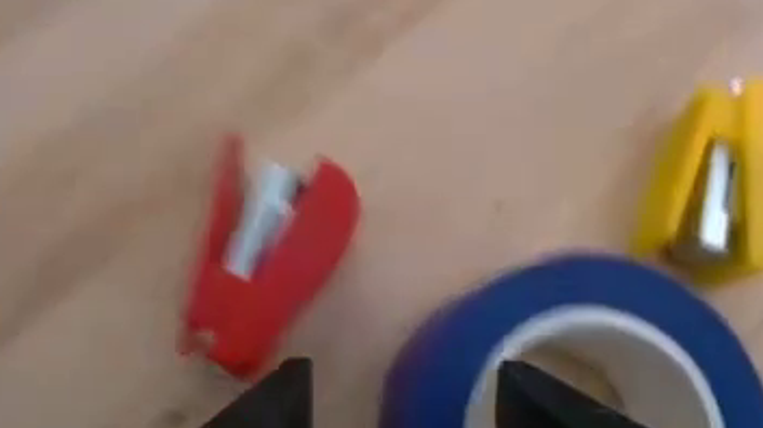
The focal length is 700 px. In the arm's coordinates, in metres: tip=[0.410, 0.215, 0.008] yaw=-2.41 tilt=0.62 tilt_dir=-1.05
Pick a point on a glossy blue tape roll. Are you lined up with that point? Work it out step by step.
Glossy blue tape roll: pixel (439, 422)
Going straight down, the gripper lands at: (411, 394)
Offset right in the image: about 0.004 m
Offset up in the image: about -0.005 m
Image right, in the arm's axes = (cos(yaw), sin(yaw)) = (cos(-2.41), sin(-2.41)) = (-0.744, -0.668)
Image up, in the arm's axes = (-sin(yaw), cos(yaw)) = (0.668, -0.744)
Move = offset right * image right + offset up * image up = 0.004 * (-0.744, -0.668) + (-0.005) * (0.668, -0.744) = (-0.006, 0.001) m
New position = tip + move = (0.410, 0.215) + (-0.006, 0.001) = (0.404, 0.216) m
Length of the move = sqrt((-0.006)^2 + 0.001^2) = 0.006 m
Lined up (within 0.02 m)? 0.006 < 0.02, so yes
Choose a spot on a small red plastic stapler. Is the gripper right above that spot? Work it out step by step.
Small red plastic stapler: pixel (266, 258)
Going straight down, the gripper lands at: (411, 394)
Offset right in the image: about -0.022 m
Offset up in the image: about 0.021 m
Image right, in the arm's axes = (cos(yaw), sin(yaw)) = (cos(-2.41), sin(-2.41)) = (-0.744, -0.668)
Image up, in the arm's axes = (-sin(yaw), cos(yaw)) = (0.668, -0.744)
Move = offset right * image right + offset up * image up = -0.022 * (-0.744, -0.668) + 0.021 * (0.668, -0.744) = (0.030, -0.001) m
New position = tip + move = (0.410, 0.215) + (0.030, -0.001) = (0.440, 0.214) m
Length of the move = sqrt(0.030^2 + (-0.001)^2) = 0.030 m
Lined up (within 0.02 m)? 0.030 >= 0.02, so no
